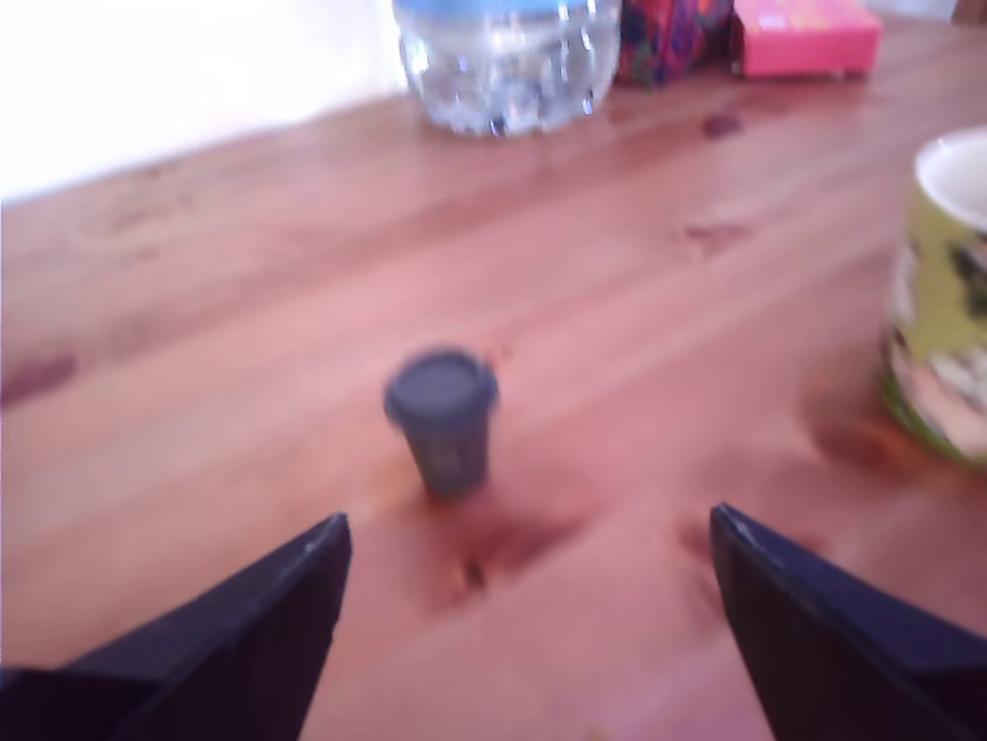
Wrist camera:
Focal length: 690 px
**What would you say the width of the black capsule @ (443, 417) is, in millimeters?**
~31 millimeters

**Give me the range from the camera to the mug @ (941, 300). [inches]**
~8.1 inches

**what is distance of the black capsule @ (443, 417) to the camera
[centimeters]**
~20.2 centimeters

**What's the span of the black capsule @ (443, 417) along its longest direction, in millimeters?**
~47 millimeters

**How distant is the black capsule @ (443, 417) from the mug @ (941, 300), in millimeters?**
~150 millimeters

